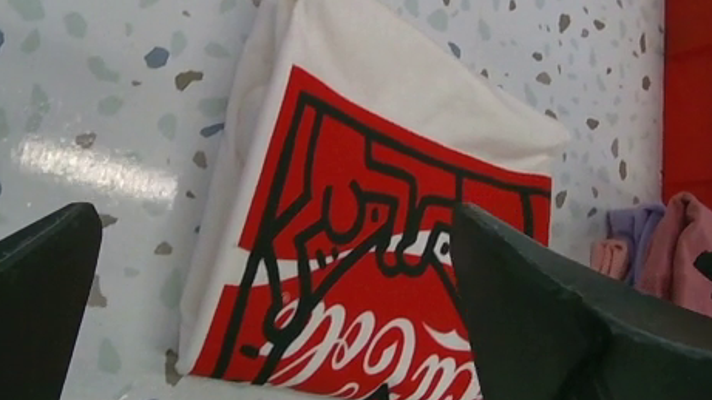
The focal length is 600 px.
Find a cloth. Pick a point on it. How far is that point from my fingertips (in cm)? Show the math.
Where the fingertips would meet: pixel (271, 215), depth: about 14.8 cm
Cloth: pixel (362, 130), depth: about 37.3 cm
Ahead = object depth - fingertip depth = 37.3 - 14.8 = 22.5 cm
Right of the fingertips: about 4.3 cm
Down from the fingertips: about -1.6 cm
Distance = sqrt(ahead^2 + right^2 + down^2) = sqrt(22.5^2 + 4.3^2 + (-1.6)^2) = 23.0 cm
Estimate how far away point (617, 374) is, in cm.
7.1
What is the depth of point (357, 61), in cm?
36.6
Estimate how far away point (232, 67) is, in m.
0.379
